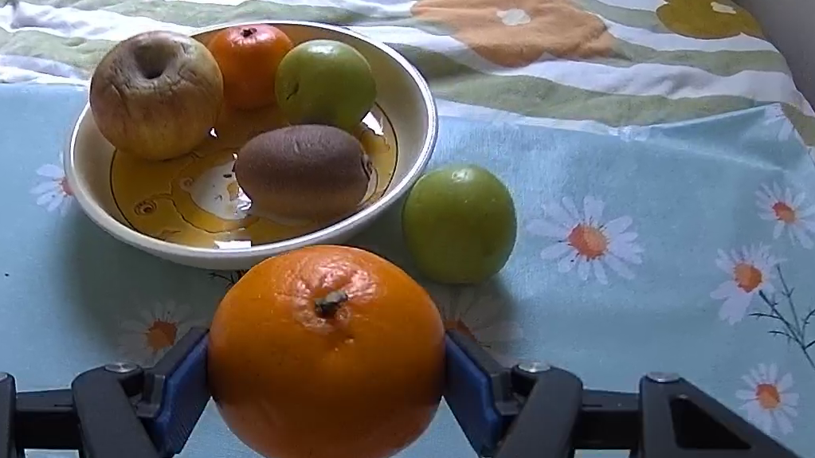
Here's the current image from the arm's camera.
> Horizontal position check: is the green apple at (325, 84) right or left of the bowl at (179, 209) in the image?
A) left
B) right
B
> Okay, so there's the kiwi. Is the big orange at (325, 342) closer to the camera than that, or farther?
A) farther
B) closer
B
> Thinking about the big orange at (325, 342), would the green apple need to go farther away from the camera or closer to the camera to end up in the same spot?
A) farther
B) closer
B
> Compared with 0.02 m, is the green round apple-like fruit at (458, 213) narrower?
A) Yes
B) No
B
